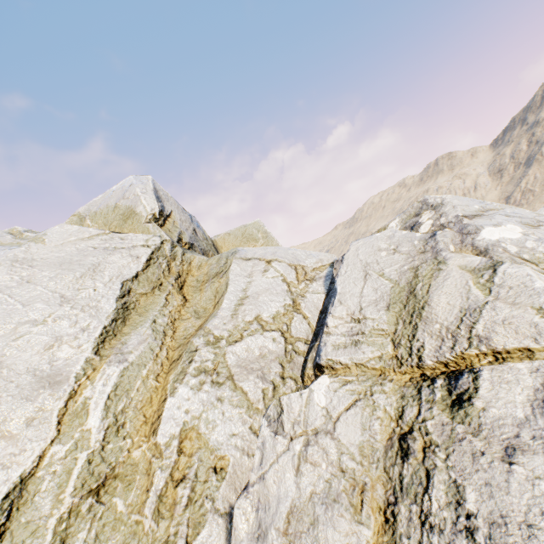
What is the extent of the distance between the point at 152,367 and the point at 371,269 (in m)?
5.21

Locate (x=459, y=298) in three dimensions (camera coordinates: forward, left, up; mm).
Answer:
(4051, -2791, -399)

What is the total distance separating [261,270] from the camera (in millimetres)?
8250

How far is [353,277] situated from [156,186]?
857cm

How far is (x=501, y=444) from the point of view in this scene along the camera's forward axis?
2762 mm

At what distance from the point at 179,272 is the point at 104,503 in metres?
5.53

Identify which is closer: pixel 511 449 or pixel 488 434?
pixel 511 449

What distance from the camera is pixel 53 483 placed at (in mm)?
4273

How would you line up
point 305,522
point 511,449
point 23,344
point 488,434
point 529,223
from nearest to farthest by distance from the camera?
point 511,449
point 488,434
point 305,522
point 529,223
point 23,344

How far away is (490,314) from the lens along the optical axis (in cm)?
357

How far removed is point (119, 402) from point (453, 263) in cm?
658

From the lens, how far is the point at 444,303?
165 inches

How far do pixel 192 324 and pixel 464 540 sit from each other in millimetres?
6341

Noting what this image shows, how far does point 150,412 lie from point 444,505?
5.11 m

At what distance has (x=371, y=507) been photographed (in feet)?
11.3

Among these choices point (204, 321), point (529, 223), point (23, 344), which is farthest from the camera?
point (204, 321)

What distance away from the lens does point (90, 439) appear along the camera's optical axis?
4.68m

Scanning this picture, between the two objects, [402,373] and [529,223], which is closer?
[402,373]

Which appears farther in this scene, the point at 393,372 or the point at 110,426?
the point at 110,426

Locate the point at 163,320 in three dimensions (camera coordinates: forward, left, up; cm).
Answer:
(710, 283, -125)

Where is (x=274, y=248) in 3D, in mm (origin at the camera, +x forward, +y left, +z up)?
(8930, -70, 767)

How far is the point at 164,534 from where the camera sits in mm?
4121

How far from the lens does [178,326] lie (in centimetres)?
732
